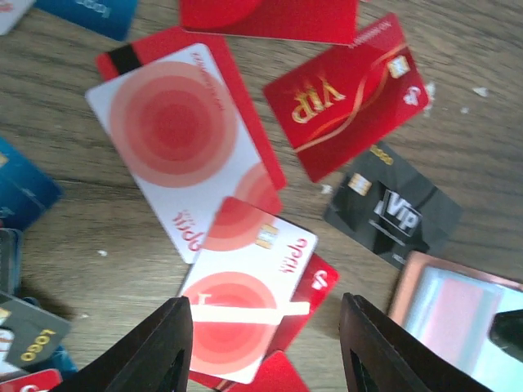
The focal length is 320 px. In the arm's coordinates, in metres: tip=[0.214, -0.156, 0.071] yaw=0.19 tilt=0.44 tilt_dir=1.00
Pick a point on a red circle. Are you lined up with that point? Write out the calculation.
Red circle: pixel (173, 122)
Where the gripper would land: (226, 256)
Error right in the image ≈ -0.023 m
Error up in the image ≈ 0.062 m
Image right, in the arm's axes = (cos(yaw), sin(yaw)) = (cos(0.19), sin(0.19)) = (0.982, 0.189)
Image up, in the arm's axes = (-sin(yaw), cos(yaw)) = (-0.189, 0.982)
Move = error right × image right + error up × image up = -0.023 × (0.982, 0.189) + 0.062 × (-0.189, 0.982) = (-0.034, 0.057) m
Goal = tip + move = (0.214, -0.156) + (-0.034, 0.057) = (0.180, -0.099) m
Distance to move = √((-0.034)² + 0.057²) = 0.066 m
Lined up (within 0.02 m)? 0.066 ≥ 0.02, so no
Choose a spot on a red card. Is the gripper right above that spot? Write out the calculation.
Red card: pixel (335, 105)
Where the gripper would land: (226, 256)
Error right in the image ≈ 0.058 m
Error up in the image ≈ 0.073 m
Image right, in the arm's axes = (cos(yaw), sin(yaw)) = (cos(0.19), sin(0.19)) = (0.982, 0.189)
Image up, in the arm's axes = (-sin(yaw), cos(yaw)) = (-0.189, 0.982)
Move = error right × image right + error up × image up = 0.058 × (0.982, 0.189) + 0.073 × (-0.189, 0.982) = (0.043, 0.083) m
Goal = tip + move = (0.214, -0.156) + (0.043, 0.083) = (0.257, -0.073) m
Distance to move = √(0.043² + 0.083²) = 0.093 m
Lined up (within 0.02 m)? 0.093 ≥ 0.02, so no
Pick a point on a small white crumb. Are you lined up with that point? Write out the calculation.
Small white crumb: pixel (482, 91)
Where the gripper would land: (226, 256)
Error right in the image ≈ 0.158 m
Error up in the image ≈ 0.086 m
Image right, in the arm's axes = (cos(yaw), sin(yaw)) = (cos(0.19), sin(0.19)) = (0.982, 0.189)
Image up, in the arm's axes = (-sin(yaw), cos(yaw)) = (-0.189, 0.982)
Move = error right × image right + error up × image up = 0.158 × (0.982, 0.189) + 0.086 × (-0.189, 0.982) = (0.139, 0.114) m
Goal = tip + move = (0.214, -0.156) + (0.139, 0.114) = (0.353, -0.042) m
Distance to move = √(0.139² + 0.114²) = 0.180 m
Lined up (within 0.02 m)? 0.180 ≥ 0.02, so no
